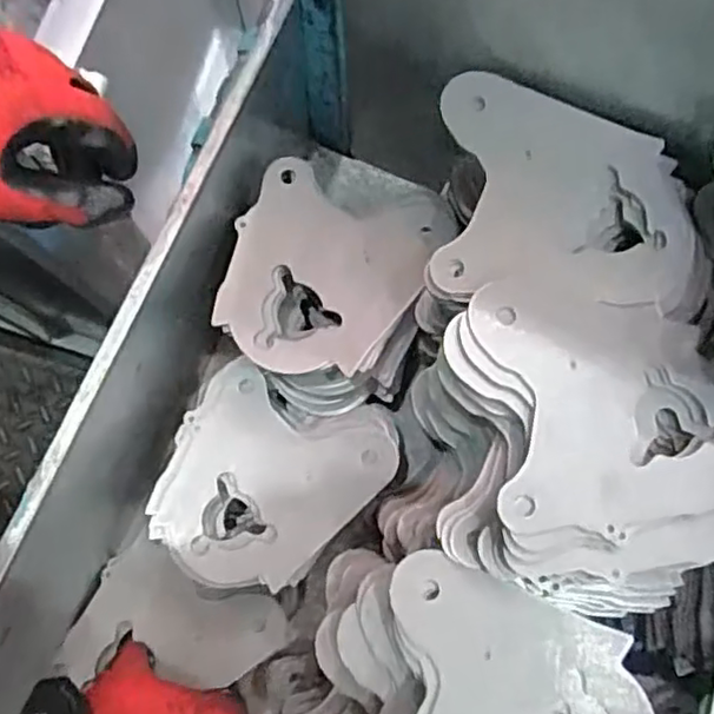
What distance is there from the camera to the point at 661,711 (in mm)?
420

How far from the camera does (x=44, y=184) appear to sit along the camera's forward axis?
36.0 cm

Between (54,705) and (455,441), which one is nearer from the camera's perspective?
(54,705)

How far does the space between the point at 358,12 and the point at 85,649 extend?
47.5 cm

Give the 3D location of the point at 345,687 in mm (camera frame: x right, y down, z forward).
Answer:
(-7, 195, 437)

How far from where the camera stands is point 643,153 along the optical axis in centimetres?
44.2

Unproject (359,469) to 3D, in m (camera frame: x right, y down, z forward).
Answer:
(0.002, 0.079, 0.517)

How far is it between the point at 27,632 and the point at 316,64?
0.46m

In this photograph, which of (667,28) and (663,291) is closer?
(667,28)

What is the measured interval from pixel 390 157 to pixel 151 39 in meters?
0.34

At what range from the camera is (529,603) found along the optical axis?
0.40 m

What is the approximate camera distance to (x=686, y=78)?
0.41 m

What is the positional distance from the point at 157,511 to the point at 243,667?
0.433ft

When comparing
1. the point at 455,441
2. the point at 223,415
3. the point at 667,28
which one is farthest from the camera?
the point at 223,415

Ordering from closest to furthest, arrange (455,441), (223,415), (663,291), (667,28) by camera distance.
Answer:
(667,28) → (663,291) → (455,441) → (223,415)

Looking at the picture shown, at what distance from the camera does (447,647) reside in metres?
0.39

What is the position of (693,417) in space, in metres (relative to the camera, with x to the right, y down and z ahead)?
(0.187, 0.034, 0.412)

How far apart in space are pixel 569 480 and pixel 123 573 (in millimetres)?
342

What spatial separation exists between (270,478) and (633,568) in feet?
0.80

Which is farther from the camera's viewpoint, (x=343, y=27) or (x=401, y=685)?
(x=343, y=27)

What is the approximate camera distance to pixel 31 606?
53.4 cm

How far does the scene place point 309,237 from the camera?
491 millimetres

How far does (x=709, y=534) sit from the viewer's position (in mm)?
397
